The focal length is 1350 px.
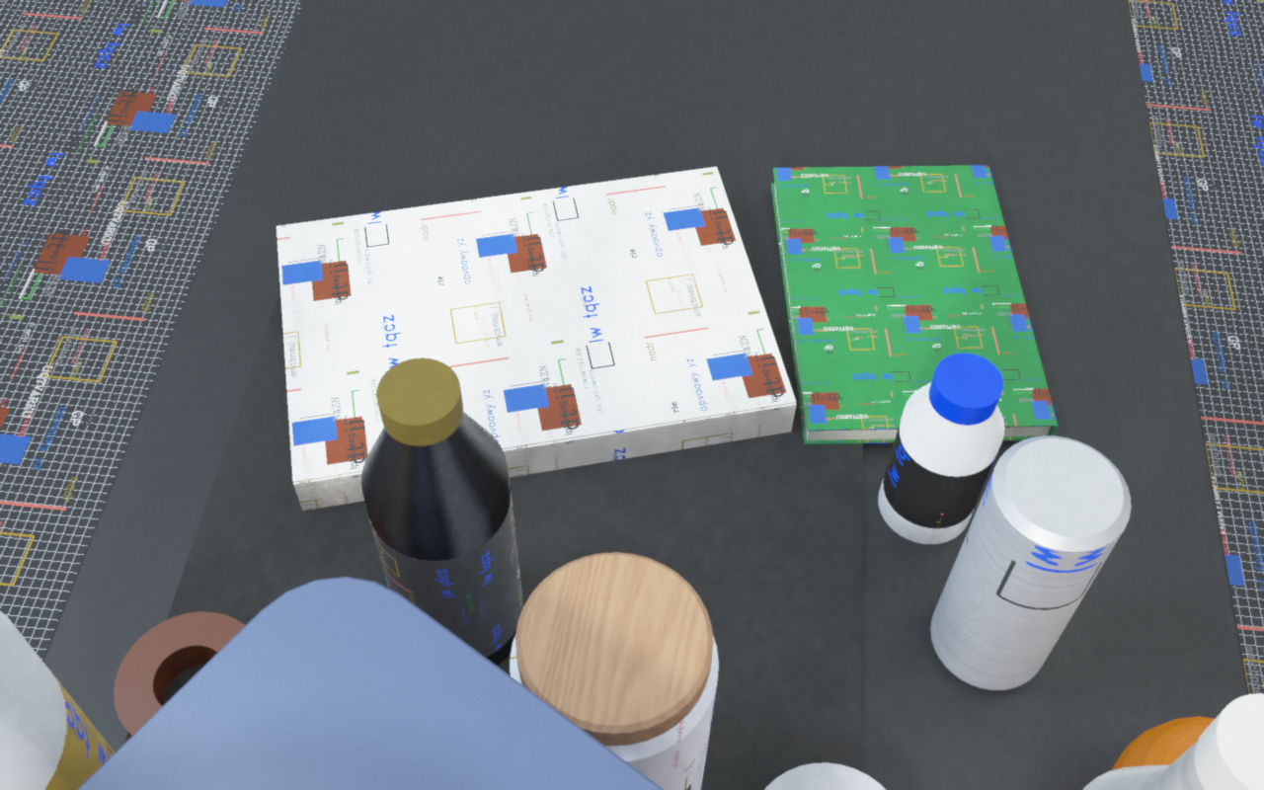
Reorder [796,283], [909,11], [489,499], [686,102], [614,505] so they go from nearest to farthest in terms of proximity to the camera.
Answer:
[489,499] → [614,505] → [796,283] → [686,102] → [909,11]

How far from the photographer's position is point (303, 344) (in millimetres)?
691

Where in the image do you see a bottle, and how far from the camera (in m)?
[943,450], 0.599 m

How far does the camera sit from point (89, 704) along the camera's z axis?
0.604 metres

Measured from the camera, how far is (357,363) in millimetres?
684

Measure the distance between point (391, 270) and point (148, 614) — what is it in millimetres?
215

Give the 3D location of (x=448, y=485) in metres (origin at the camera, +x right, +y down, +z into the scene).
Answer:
(-0.068, 0.033, 0.500)

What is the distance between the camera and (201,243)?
6.444 ft

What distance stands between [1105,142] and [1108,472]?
370mm

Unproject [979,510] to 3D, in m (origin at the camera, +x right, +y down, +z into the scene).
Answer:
(0.140, 0.047, 0.546)

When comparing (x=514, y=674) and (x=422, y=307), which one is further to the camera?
(x=422, y=307)

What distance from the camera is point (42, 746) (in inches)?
16.51

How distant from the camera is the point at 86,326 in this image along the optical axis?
1870mm

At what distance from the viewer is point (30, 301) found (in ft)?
6.218

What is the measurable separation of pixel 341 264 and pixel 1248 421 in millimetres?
1459

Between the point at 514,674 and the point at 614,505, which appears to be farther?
the point at 614,505

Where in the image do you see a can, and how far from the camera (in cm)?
[1028, 560], 52.0 cm

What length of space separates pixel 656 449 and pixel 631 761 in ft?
0.789

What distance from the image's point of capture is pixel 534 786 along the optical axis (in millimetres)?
405
